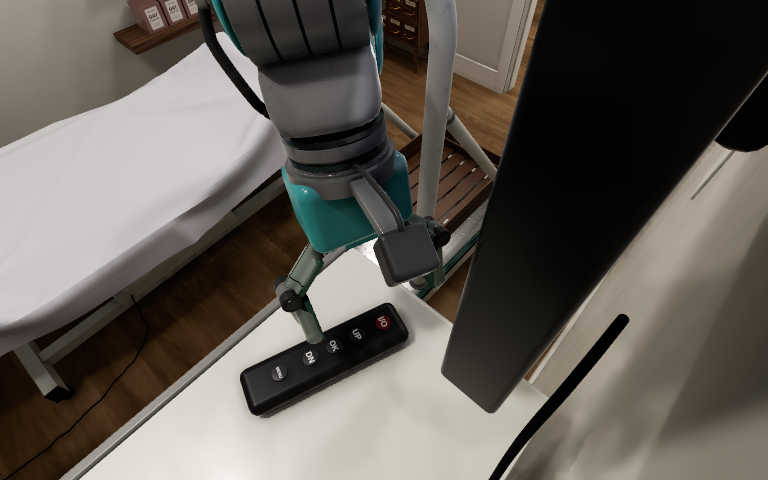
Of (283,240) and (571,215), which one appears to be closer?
(571,215)

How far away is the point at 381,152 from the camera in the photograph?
0.24 meters

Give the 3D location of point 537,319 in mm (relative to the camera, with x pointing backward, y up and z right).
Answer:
(-95, -18, 35)

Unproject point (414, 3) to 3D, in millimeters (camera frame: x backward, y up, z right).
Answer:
(-2501, 1439, 186)

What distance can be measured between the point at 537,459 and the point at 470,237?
52.28 inches

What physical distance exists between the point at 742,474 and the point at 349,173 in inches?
7.84

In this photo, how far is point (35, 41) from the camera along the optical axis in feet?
5.95

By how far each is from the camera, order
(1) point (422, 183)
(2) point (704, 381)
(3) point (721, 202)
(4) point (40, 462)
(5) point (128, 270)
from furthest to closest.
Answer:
(4) point (40, 462) > (5) point (128, 270) > (1) point (422, 183) > (3) point (721, 202) > (2) point (704, 381)

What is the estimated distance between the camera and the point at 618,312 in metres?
0.64

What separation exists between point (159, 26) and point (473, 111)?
1.79 meters

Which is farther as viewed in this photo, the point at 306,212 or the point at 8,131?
the point at 8,131

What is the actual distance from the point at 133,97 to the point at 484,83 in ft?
6.77

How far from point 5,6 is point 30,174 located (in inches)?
32.44

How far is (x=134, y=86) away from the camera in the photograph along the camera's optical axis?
2.22 m

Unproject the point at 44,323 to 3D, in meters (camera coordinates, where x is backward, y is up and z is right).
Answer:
(-1.171, -0.238, -0.967)

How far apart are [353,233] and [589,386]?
0.35 metres

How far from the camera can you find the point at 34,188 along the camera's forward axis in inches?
55.27

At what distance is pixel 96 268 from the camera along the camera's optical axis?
1.22m

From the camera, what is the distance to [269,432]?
0.34 m

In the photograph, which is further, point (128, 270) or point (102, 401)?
point (102, 401)

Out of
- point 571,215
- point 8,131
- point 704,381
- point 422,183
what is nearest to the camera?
point 571,215

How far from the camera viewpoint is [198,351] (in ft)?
5.57

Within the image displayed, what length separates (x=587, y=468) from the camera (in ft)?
0.88
